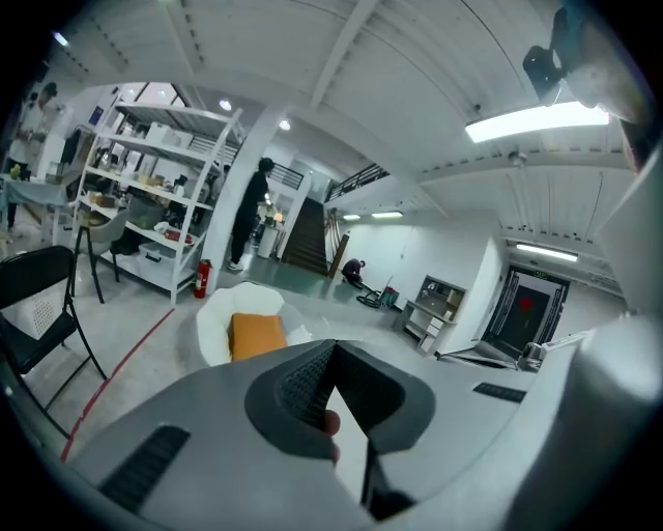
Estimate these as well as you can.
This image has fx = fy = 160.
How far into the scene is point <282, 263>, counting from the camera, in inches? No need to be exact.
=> Point <282, 263> sits about 141 in away.
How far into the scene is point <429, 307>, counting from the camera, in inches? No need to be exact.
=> Point <429, 307> sits about 107 in away.
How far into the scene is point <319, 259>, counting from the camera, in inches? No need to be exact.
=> Point <319, 259> sits about 182 in away.
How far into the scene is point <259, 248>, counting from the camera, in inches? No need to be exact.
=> Point <259, 248> sits about 132 in away.
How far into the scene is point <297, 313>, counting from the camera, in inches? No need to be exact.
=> Point <297, 313> sits about 52 in away.
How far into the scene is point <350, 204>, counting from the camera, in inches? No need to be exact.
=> Point <350, 204> sits about 209 in away.
